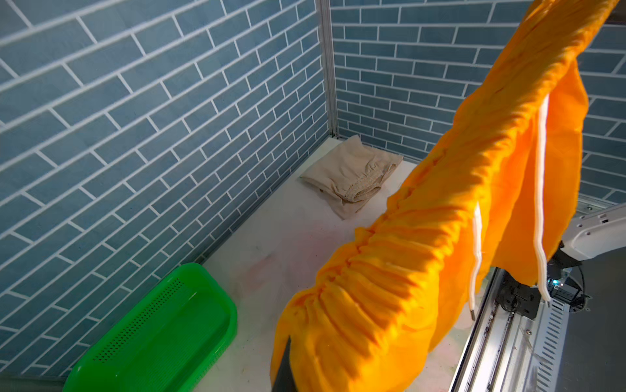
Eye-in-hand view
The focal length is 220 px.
Now find how far the beige shorts located at x=355, y=176 is from the green basket located at x=162, y=326. [centimeters] roughly 74.4 cm
What's the length of the vector from the surface at x=49, y=177 to the surface at x=355, y=16 (centimeters)? roughly 85.5 cm
How much depth separates the surface at x=127, y=44 from the surface at x=223, y=194 (centimeters)? roughly 31.5 cm
